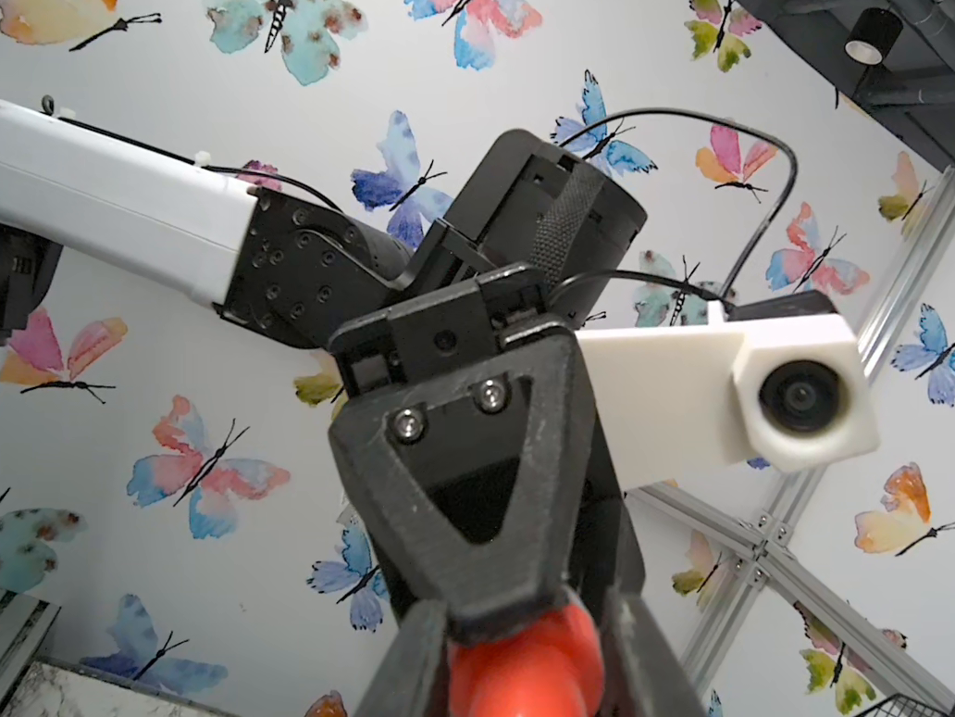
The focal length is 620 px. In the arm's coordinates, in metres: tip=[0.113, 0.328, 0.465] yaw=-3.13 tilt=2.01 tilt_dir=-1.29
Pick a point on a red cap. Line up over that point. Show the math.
Red cap: pixel (527, 686)
Spot straight below the gripper: (514, 638)
Offset right in the picture ≈ 0.002 m
Offset up in the picture ≈ -0.011 m
Picture right, in the arm's axes = (cos(yaw), sin(yaw)) = (cos(-3.13), sin(-3.13)) = (-1.000, -0.012)
Picture up, in the arm's axes = (-sin(yaw), cos(yaw)) = (0.012, -1.000)
Move = offset right · picture right + offset up · picture up = 0.002 · (-1.000, -0.012) + (-0.011) · (0.012, -1.000) = (-0.002, 0.011) m
Target = tip + move = (0.113, 0.328) + (-0.002, 0.011) = (0.111, 0.339) m
Length of the move = √((-0.002)² + 0.011²) = 0.011 m
Lined up already (within 0.02 m)? 0.011 < 0.02, so yes
